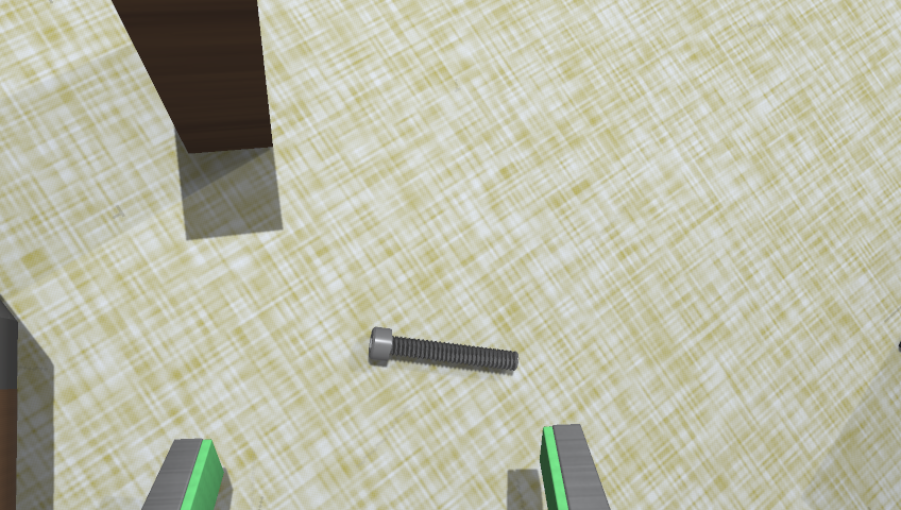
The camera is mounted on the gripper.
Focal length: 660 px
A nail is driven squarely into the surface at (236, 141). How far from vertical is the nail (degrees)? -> 90 deg.
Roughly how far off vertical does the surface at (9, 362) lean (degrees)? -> 5 deg.
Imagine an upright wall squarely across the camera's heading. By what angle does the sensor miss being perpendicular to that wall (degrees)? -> 16 deg.
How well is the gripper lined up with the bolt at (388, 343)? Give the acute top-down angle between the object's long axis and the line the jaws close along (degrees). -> 9 deg.
